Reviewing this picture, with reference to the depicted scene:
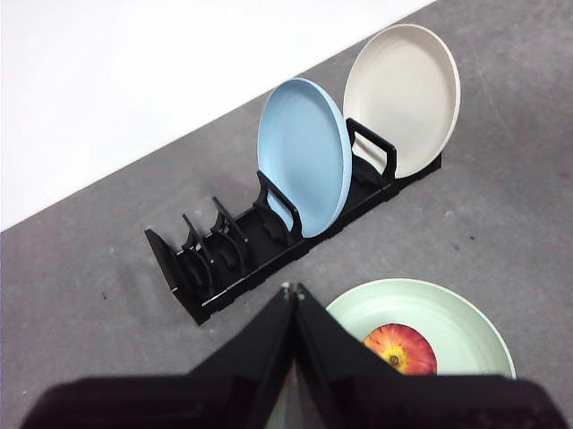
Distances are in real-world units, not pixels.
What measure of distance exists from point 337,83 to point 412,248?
16.46 inches

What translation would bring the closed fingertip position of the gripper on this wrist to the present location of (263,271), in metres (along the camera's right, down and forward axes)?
(-0.038, 0.045, 0.390)

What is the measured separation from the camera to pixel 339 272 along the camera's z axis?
0.514 metres

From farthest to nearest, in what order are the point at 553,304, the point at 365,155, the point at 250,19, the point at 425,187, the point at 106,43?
the point at 250,19
the point at 106,43
the point at 365,155
the point at 425,187
the point at 553,304

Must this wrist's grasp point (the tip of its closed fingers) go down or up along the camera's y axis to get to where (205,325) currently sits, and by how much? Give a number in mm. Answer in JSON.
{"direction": "down", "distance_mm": 110}

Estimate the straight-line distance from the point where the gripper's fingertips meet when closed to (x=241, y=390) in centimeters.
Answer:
7.3

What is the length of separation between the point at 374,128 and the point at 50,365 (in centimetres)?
54.4

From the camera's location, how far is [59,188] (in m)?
0.747

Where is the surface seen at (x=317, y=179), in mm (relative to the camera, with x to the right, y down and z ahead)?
(31, -47, 525)

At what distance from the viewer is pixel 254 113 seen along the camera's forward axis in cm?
80.2

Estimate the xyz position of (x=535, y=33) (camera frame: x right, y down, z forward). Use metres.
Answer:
(0.453, -0.341, 0.762)

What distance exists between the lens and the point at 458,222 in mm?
523

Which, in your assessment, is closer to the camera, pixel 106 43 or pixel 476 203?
pixel 476 203

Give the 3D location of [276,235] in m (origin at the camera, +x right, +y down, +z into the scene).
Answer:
(-0.024, 0.028, 0.555)

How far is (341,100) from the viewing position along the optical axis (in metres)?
0.755

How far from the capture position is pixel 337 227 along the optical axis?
55.0 centimetres

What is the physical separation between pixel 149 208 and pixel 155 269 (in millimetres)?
137

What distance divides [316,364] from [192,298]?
0.426m

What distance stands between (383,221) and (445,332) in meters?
0.175

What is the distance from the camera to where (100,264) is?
61.7cm

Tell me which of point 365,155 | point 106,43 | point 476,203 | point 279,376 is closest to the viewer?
point 279,376

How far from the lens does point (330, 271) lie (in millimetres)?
518

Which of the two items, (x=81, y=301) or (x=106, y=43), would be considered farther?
(x=106, y=43)

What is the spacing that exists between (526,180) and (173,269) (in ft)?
1.541

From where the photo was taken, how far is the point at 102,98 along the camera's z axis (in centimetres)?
70.1

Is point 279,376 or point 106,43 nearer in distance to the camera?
point 279,376

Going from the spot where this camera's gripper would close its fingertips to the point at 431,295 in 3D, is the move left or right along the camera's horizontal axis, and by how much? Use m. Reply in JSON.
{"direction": "right", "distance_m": 0.151}
